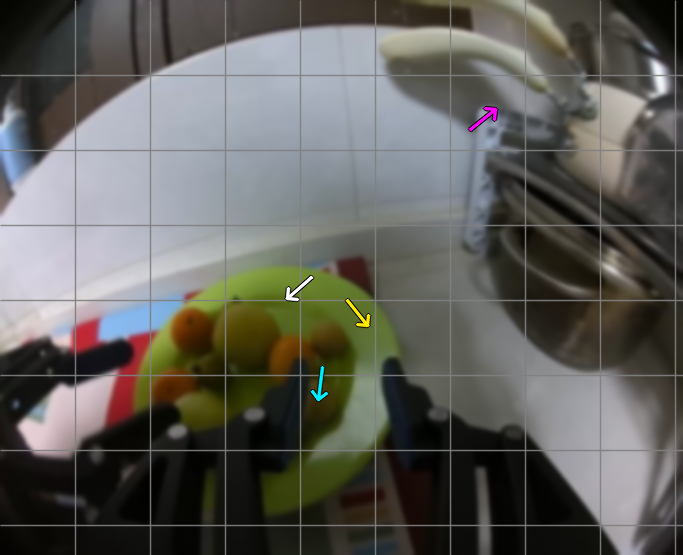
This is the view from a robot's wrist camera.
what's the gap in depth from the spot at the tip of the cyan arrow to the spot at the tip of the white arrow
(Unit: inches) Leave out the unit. 3.4
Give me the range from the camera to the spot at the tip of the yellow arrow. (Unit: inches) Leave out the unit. 7.8
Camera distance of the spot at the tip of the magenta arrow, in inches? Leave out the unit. 6.4
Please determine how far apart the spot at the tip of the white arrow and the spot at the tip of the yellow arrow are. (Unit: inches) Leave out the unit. 3.2
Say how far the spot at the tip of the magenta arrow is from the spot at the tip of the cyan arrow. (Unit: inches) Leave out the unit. 10.7
